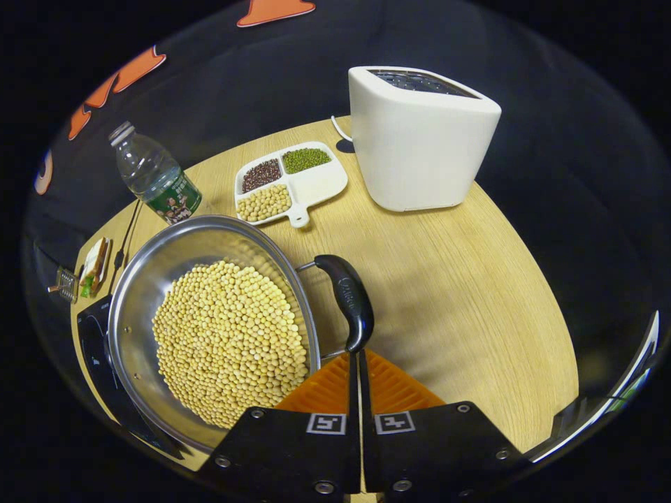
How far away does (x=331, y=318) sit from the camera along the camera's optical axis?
0.668 ft

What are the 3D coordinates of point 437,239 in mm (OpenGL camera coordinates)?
(110, 17, -232)

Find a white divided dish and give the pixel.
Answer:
(291, 183)

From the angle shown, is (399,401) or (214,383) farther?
(214,383)

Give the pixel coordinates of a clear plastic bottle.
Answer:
[153,175]

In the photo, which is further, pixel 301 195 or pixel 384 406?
pixel 301 195

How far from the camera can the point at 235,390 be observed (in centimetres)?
16.5

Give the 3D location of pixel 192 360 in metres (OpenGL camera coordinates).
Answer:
(-0.161, -0.129, -0.189)

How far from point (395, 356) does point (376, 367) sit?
7.9 cm

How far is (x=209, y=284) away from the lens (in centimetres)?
23.1

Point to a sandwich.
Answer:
[94, 265]

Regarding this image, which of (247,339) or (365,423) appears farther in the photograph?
(247,339)

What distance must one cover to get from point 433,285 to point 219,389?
0.248 metres

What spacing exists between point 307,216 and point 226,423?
268 millimetres

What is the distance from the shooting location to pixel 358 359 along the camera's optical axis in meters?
0.119

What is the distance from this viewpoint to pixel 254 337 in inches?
7.50

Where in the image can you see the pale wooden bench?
(463, 293)

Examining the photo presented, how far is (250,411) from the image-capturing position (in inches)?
2.36

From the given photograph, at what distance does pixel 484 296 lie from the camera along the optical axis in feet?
0.617

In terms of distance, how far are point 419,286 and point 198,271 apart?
0.247m

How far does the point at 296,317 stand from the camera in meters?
0.191
